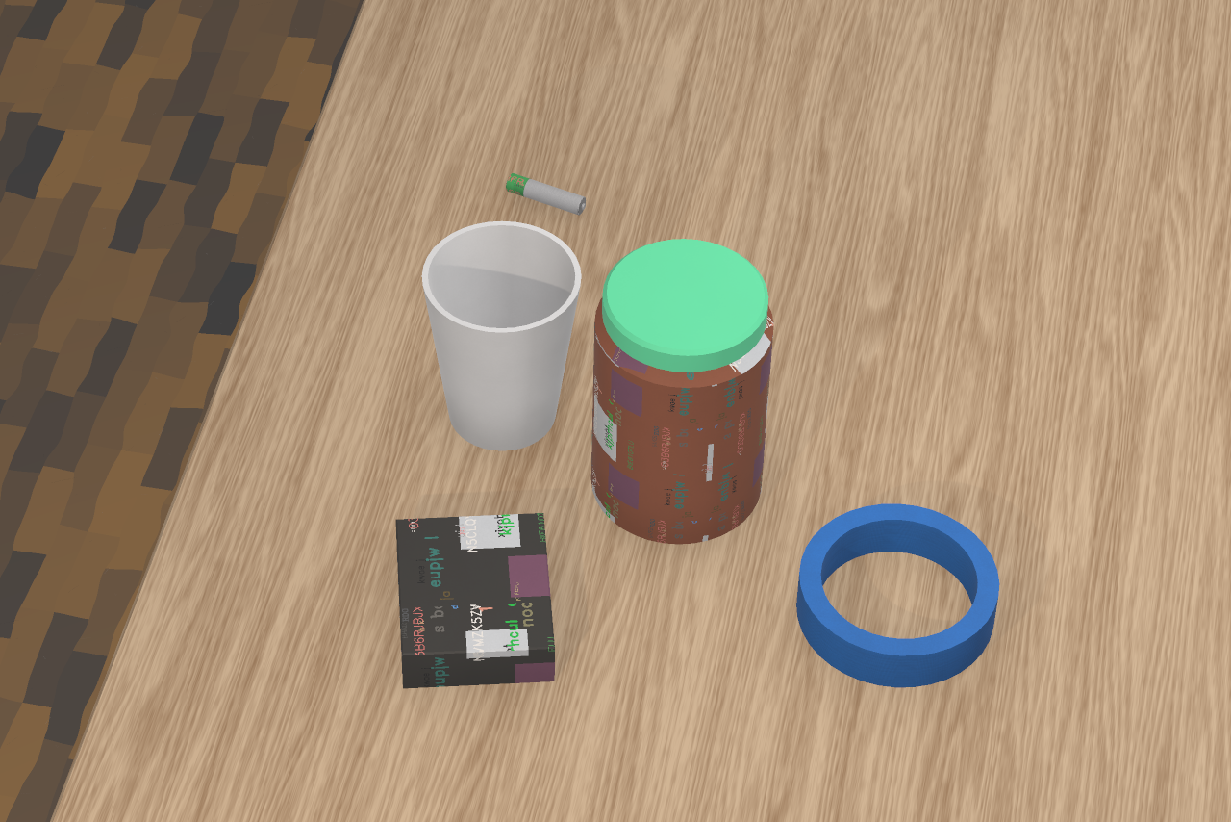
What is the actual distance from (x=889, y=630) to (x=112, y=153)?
175.3 centimetres

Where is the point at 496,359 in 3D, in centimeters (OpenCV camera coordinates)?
(-5.8, -2.5, 166.5)

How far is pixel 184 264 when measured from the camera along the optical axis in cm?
314.9

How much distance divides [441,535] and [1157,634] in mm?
352

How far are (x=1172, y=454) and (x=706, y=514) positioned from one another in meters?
0.252

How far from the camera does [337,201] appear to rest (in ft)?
6.073

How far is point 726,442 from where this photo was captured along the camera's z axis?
163.1cm

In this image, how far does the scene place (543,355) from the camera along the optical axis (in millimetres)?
1673

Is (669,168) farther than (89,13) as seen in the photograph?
No

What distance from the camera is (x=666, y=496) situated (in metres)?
1.652

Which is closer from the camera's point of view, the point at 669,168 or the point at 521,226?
the point at 521,226

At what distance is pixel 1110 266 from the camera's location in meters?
1.828

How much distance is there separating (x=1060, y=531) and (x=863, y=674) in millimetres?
143

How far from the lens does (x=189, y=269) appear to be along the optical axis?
314.4 cm

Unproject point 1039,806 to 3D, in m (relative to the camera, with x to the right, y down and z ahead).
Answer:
(0.197, 0.184, 1.578)

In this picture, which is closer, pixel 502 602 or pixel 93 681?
pixel 502 602

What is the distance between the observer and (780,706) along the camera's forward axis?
161.6 cm

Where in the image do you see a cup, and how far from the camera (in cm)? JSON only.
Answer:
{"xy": [501, 364], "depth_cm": 166.7}
